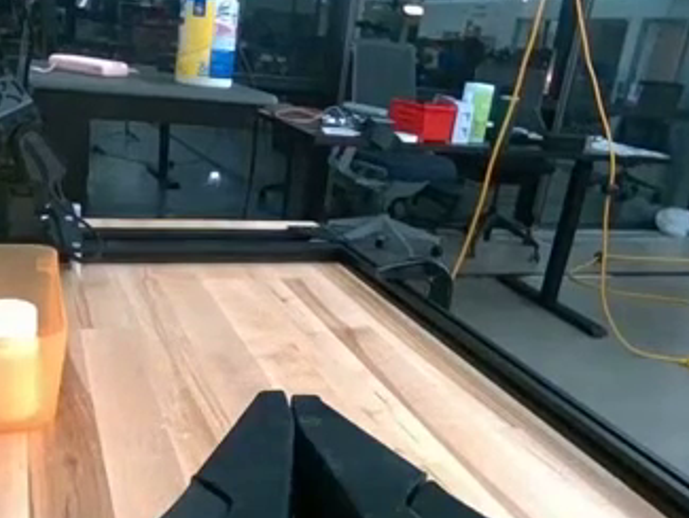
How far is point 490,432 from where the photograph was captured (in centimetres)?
50.6

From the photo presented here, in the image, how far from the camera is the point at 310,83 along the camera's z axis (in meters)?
3.631

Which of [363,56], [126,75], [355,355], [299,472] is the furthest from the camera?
[363,56]

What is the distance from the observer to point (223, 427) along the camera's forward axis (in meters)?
0.452

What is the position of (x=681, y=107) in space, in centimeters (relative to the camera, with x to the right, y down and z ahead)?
(193.5, -87.8, 442.4)

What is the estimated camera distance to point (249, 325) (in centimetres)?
62.5

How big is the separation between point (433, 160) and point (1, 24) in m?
2.437

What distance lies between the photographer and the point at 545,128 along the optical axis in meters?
3.341

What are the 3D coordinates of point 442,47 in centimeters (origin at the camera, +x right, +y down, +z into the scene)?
(50.0, -113.3, 390.1)

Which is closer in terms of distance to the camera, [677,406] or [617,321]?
[677,406]

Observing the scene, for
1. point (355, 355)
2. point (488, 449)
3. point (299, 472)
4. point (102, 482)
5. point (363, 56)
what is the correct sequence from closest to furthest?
1. point (299, 472)
2. point (102, 482)
3. point (488, 449)
4. point (355, 355)
5. point (363, 56)

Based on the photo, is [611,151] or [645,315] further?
[645,315]

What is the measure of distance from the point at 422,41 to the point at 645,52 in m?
1.337

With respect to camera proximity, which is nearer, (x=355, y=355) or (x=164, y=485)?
(x=164, y=485)

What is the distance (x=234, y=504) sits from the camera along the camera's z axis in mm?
67

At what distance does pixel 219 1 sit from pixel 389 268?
735 millimetres

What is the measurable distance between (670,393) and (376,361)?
241.7 cm

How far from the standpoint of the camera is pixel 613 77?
423.0 centimetres

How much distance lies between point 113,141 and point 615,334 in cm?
250.6

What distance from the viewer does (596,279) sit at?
13.003 ft

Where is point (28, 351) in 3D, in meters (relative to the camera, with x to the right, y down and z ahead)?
(-0.190, 0.055, 0.386)

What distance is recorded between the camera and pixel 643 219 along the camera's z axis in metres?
4.889

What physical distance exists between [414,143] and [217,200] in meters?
1.097
